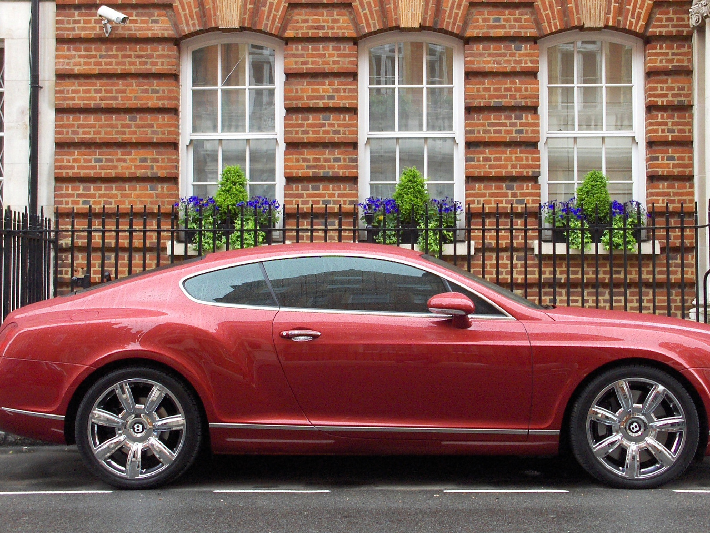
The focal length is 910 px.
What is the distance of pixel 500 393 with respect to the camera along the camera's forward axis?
5.40m

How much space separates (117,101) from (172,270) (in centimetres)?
625

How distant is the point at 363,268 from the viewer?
5684 mm

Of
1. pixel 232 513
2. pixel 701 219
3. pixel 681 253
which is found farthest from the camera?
pixel 701 219

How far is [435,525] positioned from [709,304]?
7.04m

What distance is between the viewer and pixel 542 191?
11.5m

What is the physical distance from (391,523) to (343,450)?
0.86 m

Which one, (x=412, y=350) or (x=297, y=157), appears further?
(x=297, y=157)

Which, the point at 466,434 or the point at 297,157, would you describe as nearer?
the point at 466,434

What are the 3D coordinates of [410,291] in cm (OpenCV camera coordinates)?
(34, 15, 562)

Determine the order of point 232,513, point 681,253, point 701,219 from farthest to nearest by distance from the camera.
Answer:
1. point 701,219
2. point 681,253
3. point 232,513

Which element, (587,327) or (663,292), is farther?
(663,292)

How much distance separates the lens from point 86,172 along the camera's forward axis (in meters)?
11.4

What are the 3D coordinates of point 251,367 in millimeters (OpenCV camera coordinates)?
(-615, 601, 5452)

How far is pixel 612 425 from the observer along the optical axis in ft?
17.6

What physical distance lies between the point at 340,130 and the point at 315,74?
786 mm

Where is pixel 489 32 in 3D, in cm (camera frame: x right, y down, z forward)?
(167, -290, 1130)

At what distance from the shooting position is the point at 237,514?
4.95 metres

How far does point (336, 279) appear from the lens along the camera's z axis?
5660 mm

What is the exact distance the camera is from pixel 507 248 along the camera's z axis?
1126cm

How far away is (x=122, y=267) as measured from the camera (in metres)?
11.3

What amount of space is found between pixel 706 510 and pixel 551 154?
723 cm

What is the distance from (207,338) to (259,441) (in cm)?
69
